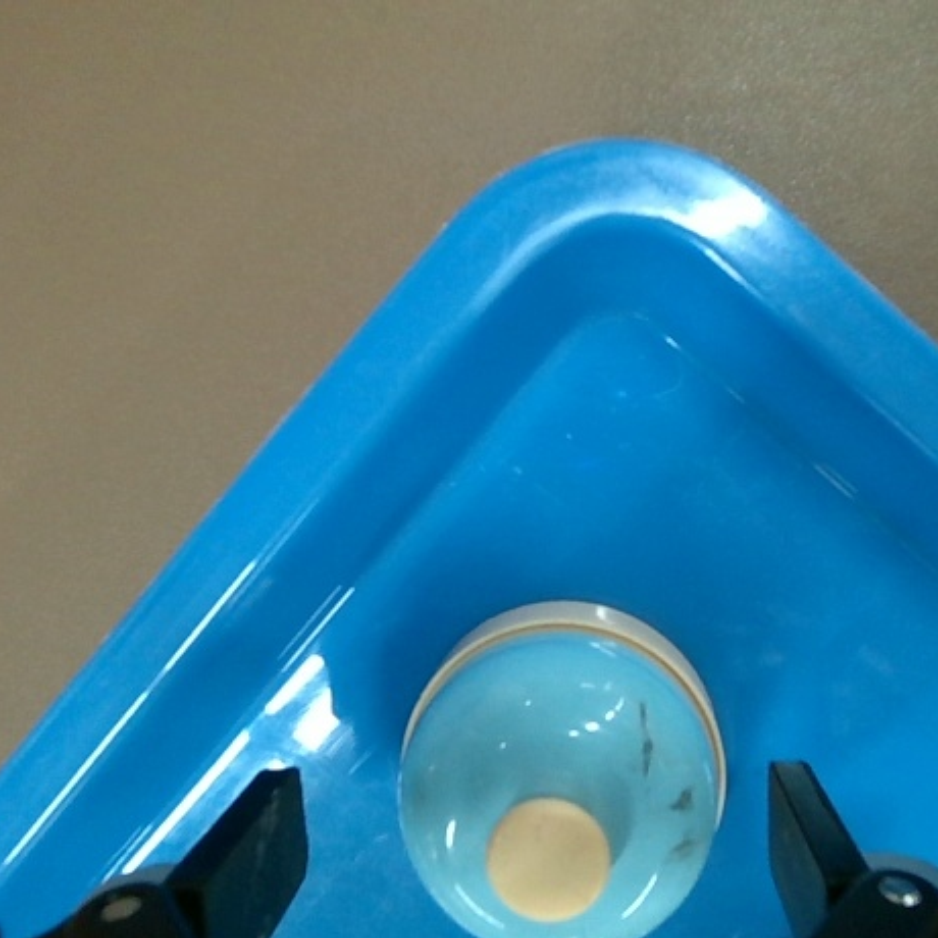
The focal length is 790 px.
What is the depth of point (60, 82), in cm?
16.3
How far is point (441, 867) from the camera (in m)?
0.14
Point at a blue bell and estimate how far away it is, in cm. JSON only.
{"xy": [563, 779], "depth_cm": 13.3}
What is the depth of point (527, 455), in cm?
16.3
